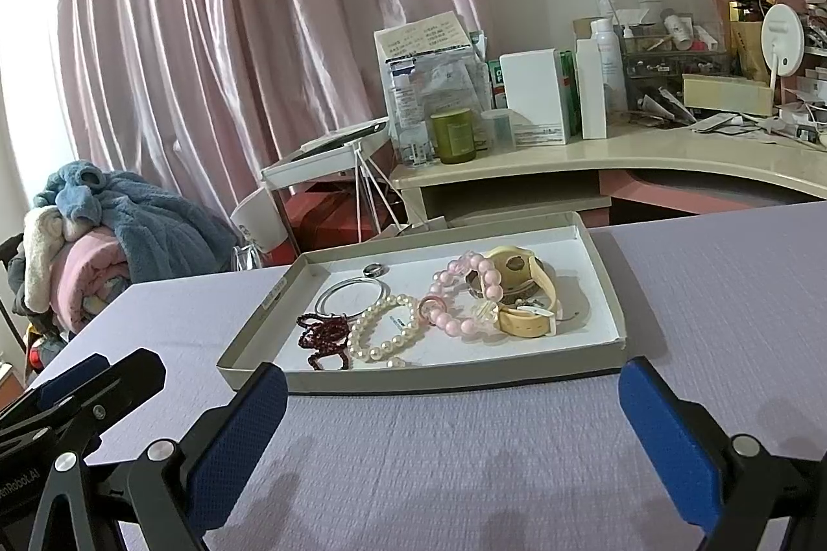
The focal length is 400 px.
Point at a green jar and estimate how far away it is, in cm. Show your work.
Position in the image: (453, 127)
Endpoints: (434, 141), (474, 133)
Size in pixels = sqrt((474 - 434)^2 + (141 - 133)^2) = 41 px
Real size: about 7.5 cm
Distance = focal length * real size / size in pixels = 400 * 7.5 / 41 = 73.2 cm
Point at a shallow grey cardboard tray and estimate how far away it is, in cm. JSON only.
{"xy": [600, 358], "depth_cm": 21.8}
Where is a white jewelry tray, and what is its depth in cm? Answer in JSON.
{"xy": [510, 361], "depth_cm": 22.4}
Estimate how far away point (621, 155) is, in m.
0.63
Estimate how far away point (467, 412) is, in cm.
22.7
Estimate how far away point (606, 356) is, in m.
0.22
